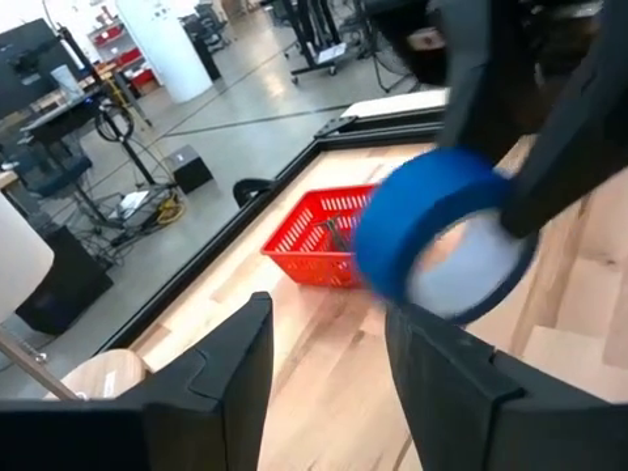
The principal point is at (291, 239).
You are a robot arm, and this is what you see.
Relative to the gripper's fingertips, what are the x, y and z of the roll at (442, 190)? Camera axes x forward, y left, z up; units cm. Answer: (1.0, -3.3, 3.3)
